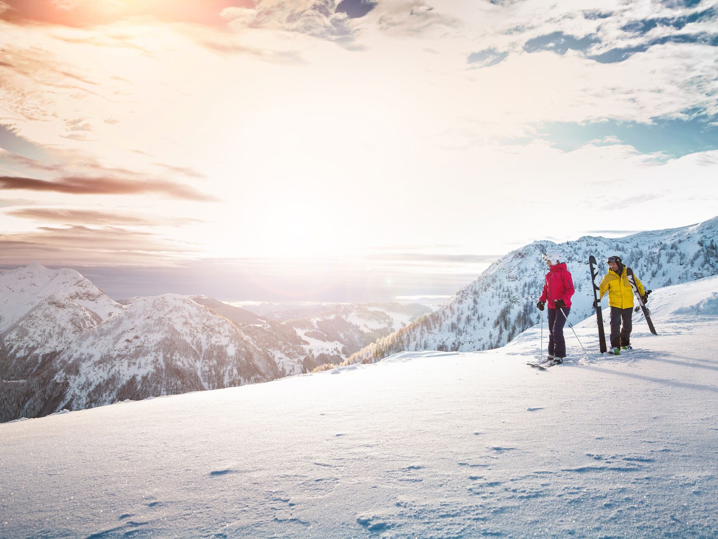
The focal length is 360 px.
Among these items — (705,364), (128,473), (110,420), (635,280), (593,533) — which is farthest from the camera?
(635,280)

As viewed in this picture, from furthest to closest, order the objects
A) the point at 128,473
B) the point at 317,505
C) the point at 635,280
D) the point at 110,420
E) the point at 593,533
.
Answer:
the point at 635,280, the point at 110,420, the point at 128,473, the point at 317,505, the point at 593,533

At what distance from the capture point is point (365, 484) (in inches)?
115

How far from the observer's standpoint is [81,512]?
9.13 ft

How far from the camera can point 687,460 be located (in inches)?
118

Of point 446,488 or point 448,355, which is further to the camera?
point 448,355

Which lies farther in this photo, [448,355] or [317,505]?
[448,355]

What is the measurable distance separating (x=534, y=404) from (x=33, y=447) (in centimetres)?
667

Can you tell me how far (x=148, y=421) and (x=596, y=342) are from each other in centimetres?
1312

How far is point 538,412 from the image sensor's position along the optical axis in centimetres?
476

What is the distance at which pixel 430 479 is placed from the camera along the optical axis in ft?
9.61

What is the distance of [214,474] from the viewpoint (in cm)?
331

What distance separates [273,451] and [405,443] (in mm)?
1405

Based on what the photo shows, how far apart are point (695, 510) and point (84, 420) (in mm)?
8115

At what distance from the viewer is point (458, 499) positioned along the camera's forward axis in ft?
8.50

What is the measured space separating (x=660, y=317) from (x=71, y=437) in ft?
70.0

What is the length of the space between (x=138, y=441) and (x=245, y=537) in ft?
10.1

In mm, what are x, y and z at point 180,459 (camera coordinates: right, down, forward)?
(-1834, 1968, 3792)

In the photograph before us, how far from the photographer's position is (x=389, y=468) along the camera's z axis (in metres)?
3.20

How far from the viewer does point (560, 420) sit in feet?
14.2

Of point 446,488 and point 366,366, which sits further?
point 366,366

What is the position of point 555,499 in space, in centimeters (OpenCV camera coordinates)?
(139, 162, 250)

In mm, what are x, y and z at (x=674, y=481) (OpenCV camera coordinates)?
(2383, 1605, 2659)
